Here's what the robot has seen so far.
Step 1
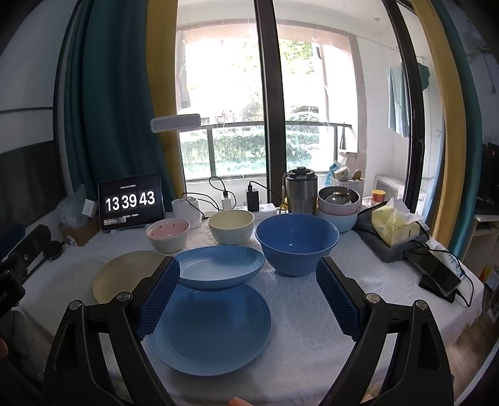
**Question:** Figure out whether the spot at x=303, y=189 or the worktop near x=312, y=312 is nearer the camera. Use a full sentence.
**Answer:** Between the worktop near x=312, y=312 and the spot at x=303, y=189, the one that comes first in depth is the worktop near x=312, y=312.

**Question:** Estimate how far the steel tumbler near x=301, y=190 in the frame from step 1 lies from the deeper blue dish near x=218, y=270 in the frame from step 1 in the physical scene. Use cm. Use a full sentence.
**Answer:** The distance of the deeper blue dish near x=218, y=270 in the frame from step 1 from the steel tumbler near x=301, y=190 in the frame from step 1 is about 27.6cm.

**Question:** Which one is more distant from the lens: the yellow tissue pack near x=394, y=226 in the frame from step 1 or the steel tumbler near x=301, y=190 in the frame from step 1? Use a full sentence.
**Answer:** Seen from the camera, of the yellow tissue pack near x=394, y=226 in the frame from step 1 and the steel tumbler near x=301, y=190 in the frame from step 1 the further one is the steel tumbler.

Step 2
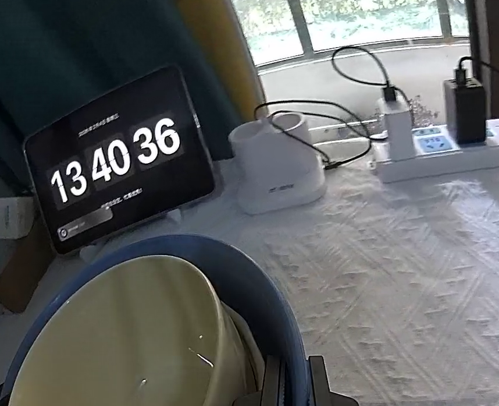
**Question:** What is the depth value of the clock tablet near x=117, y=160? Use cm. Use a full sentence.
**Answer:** In this image, the depth of the clock tablet near x=117, y=160 is roughly 42.8cm.

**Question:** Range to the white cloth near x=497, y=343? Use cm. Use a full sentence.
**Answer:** The estimated depth of the white cloth near x=497, y=343 from the camera is 18.3cm.

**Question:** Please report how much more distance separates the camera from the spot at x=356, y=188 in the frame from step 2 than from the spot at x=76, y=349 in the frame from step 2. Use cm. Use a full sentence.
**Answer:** The camera's distance to the spot at x=356, y=188 in the frame from step 2 is greater than its distance to the spot at x=76, y=349 in the frame from step 2 by 21.9cm.

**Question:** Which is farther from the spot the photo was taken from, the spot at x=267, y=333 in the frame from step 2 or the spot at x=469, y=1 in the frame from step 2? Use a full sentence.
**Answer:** Of the spot at x=267, y=333 in the frame from step 2 and the spot at x=469, y=1 in the frame from step 2, the one with the larger depth is the spot at x=469, y=1 in the frame from step 2.

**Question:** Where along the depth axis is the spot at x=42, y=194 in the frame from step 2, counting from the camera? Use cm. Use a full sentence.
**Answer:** The image puts the spot at x=42, y=194 in the frame from step 2 at a depth of 43.3cm.

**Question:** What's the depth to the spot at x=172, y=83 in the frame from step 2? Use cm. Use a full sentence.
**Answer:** The spot at x=172, y=83 in the frame from step 2 has a depth from the camera of 41.8cm.

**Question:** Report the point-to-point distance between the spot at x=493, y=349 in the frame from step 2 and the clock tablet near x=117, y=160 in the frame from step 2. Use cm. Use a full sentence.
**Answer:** A straight line from the spot at x=493, y=349 in the frame from step 2 to the clock tablet near x=117, y=160 in the frame from step 2 would be 43.5cm long.

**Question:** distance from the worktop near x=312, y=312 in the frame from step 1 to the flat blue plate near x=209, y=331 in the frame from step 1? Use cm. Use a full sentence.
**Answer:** In the real scene, the worktop near x=312, y=312 in the frame from step 1 and the flat blue plate near x=209, y=331 in the frame from step 1 are separated by 16.4cm, point to point.

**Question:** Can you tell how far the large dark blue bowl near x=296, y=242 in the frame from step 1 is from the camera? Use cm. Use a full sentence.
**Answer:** The large dark blue bowl near x=296, y=242 in the frame from step 1 has a depth from the camera of 42.2cm.

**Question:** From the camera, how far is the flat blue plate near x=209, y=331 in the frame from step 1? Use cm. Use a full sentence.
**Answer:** The estimated depth of the flat blue plate near x=209, y=331 in the frame from step 1 from the camera is 23.7cm.

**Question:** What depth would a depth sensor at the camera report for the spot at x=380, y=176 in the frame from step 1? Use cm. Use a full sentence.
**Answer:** The spot at x=380, y=176 in the frame from step 1 appears at a camera distance of 202.1cm.

